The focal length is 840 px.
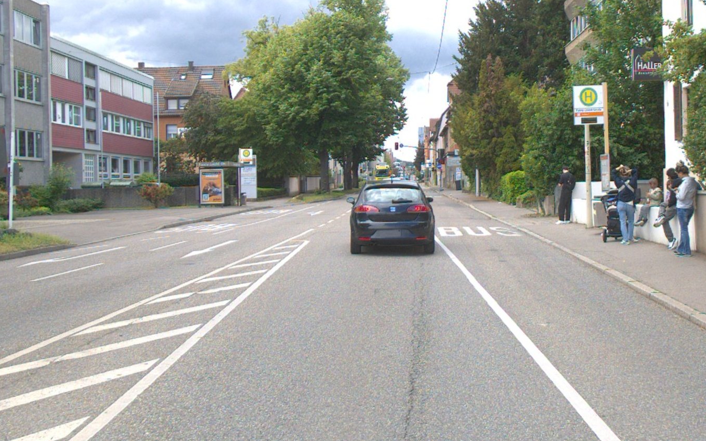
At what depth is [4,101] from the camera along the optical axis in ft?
156

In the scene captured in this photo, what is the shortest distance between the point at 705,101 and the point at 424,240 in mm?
5873

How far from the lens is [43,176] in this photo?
52353 mm

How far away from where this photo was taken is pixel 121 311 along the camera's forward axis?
9703mm

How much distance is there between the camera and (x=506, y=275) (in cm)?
1239

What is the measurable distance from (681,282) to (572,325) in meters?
3.33

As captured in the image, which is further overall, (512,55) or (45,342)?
(512,55)

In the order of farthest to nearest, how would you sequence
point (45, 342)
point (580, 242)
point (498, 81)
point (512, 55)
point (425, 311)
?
point (512, 55), point (498, 81), point (580, 242), point (425, 311), point (45, 342)

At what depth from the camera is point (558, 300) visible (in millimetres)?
9944

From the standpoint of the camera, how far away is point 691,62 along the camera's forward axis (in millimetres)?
13586

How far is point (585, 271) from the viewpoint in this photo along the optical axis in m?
13.0

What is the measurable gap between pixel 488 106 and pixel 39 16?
90.9 ft

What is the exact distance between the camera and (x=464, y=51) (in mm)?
54265

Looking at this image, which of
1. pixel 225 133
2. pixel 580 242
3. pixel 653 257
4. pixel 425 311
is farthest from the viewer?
pixel 225 133

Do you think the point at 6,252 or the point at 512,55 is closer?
the point at 6,252

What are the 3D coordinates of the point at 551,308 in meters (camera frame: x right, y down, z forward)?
(2.22, 0.94, 9.38)

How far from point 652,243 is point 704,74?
3.87 m

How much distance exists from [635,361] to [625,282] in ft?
17.4

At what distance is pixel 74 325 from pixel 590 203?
16261mm

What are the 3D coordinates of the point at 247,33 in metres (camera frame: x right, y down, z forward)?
(-9.91, -16.87, 79.97)

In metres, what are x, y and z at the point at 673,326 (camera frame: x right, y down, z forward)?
(3.12, 0.99, 8.09)

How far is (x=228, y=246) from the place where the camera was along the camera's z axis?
19.2 meters
